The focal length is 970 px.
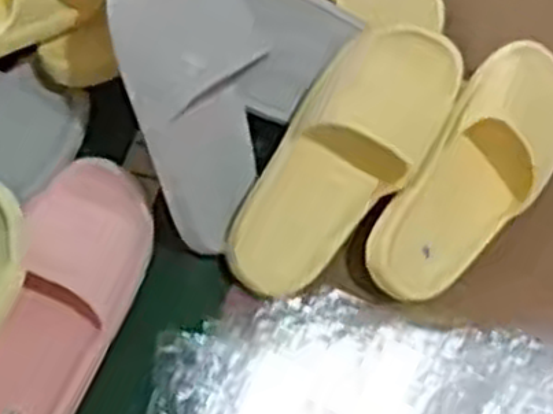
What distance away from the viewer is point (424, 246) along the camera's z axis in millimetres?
751

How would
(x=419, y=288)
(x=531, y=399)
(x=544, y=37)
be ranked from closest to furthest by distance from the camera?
(x=531, y=399)
(x=419, y=288)
(x=544, y=37)

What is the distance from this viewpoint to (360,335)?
0.71m

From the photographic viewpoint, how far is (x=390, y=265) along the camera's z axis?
0.75 m

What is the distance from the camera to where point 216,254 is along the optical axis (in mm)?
779

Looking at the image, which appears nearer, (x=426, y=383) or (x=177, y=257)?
(x=426, y=383)

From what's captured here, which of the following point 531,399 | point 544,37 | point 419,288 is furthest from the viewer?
point 544,37

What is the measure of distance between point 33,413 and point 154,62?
0.27 m

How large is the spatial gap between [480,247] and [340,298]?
0.12 m

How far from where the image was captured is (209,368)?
69.9 cm

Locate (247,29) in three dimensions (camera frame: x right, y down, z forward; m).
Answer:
(-0.022, -0.135, 0.738)

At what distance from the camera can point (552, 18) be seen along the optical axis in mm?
868

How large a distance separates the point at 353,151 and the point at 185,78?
0.14 m

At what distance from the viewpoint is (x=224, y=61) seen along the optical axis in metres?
0.73

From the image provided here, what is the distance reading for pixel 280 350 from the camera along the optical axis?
0.70 meters

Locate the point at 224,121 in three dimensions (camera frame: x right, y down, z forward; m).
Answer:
(-0.040, -0.066, 0.746)

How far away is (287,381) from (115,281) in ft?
0.52

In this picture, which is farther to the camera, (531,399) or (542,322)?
(542,322)

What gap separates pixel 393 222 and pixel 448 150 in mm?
71

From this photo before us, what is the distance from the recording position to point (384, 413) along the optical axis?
27.16 inches

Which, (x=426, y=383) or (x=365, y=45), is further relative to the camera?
(x=365, y=45)

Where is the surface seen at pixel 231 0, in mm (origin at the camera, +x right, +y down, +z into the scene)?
(-34, -155, 731)

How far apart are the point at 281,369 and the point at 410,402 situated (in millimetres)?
95
